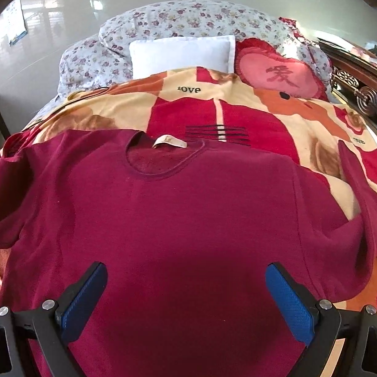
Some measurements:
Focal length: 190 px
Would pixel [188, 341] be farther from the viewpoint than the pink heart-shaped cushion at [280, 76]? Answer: No
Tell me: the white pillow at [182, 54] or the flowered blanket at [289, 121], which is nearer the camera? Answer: The flowered blanket
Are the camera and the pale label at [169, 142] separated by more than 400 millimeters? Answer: No
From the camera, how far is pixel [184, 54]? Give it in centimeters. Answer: Roughly 56.3 centimeters
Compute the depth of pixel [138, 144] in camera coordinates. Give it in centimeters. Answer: Roughly 25.7 centimeters
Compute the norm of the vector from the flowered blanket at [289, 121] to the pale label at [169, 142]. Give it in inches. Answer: Roughly 10.1 inches
